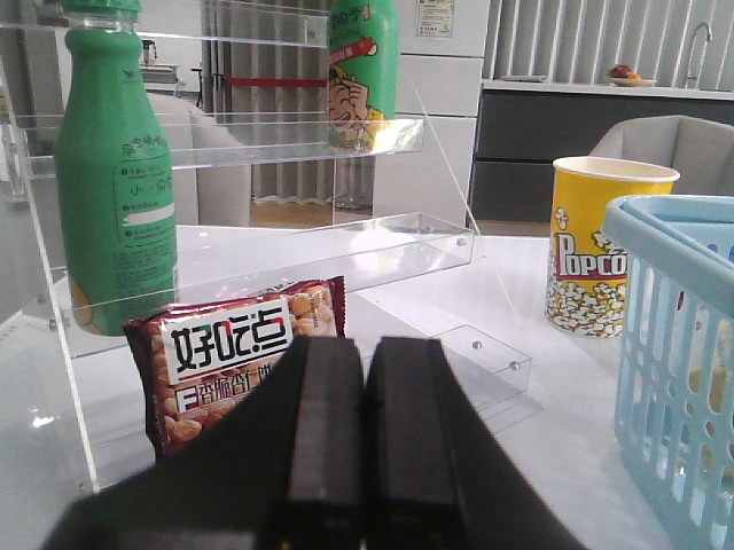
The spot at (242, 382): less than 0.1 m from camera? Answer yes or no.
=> no
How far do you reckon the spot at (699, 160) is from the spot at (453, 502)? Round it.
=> About 182 cm, straight-line.
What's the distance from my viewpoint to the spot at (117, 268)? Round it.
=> It's roughly 34 cm from the lens.
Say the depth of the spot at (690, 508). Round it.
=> It's 32 cm away.
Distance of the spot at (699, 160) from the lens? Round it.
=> 160 cm or so.
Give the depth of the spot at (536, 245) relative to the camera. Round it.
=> 91 cm.
